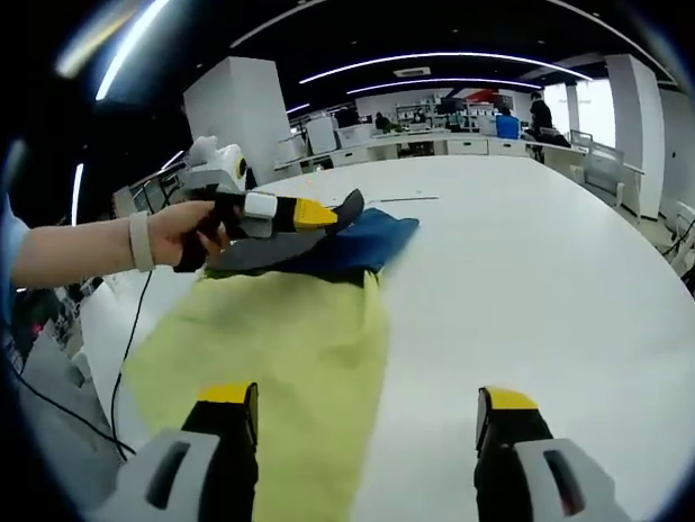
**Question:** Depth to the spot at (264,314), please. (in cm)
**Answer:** 23.3 cm

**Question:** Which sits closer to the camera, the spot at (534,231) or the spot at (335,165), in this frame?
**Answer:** the spot at (534,231)

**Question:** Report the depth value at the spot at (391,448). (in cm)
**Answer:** 10.1 cm

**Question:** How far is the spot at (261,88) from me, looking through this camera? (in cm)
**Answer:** 238.3 cm

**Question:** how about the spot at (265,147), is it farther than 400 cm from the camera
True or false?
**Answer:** false

